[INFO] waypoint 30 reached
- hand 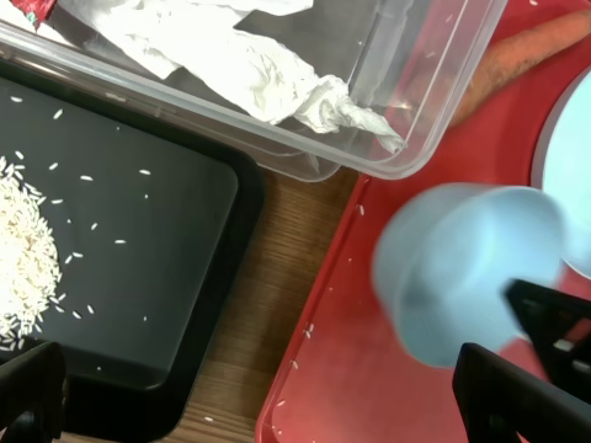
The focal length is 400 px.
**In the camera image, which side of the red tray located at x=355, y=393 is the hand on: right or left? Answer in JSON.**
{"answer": "left"}

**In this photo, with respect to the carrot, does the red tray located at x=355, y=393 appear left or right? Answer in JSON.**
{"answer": "left"}

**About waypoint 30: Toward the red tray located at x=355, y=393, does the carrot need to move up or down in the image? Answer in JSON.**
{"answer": "down"}

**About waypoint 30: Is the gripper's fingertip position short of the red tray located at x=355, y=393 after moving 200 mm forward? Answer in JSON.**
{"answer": false}

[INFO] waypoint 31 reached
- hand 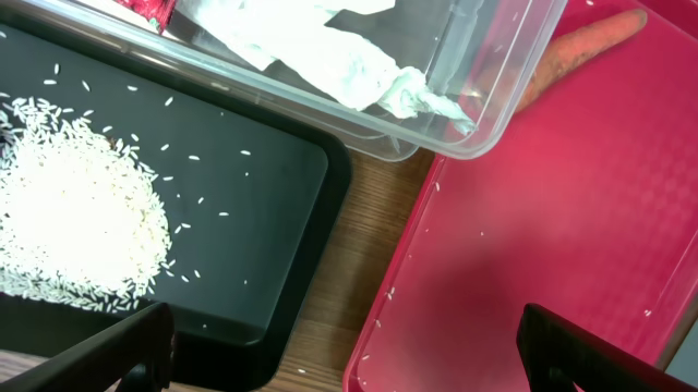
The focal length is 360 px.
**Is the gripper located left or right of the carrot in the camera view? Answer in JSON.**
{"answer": "left"}

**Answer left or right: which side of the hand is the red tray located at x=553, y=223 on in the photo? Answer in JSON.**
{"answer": "right"}

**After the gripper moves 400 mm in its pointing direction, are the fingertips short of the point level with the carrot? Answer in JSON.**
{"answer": false}

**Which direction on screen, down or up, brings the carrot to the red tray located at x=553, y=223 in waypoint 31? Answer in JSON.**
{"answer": "down"}

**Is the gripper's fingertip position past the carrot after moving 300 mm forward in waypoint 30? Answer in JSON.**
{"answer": true}

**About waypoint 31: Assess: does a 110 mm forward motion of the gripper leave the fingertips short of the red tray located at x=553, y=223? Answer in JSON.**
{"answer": true}

